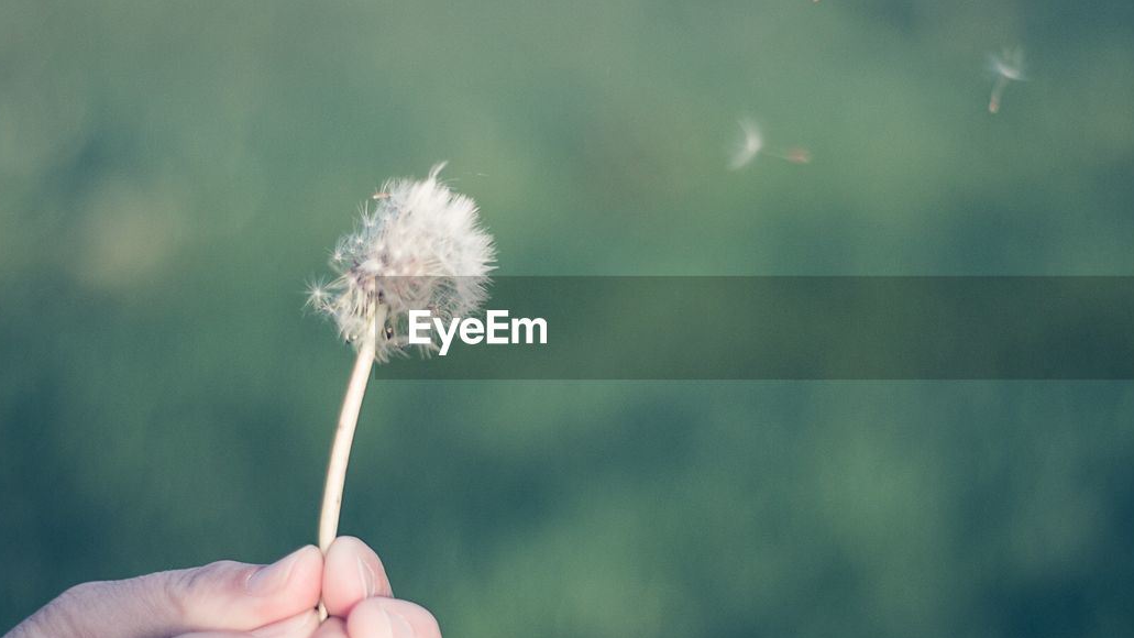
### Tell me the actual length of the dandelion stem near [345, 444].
about 6.3cm

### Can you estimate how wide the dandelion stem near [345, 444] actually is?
about 0.4cm

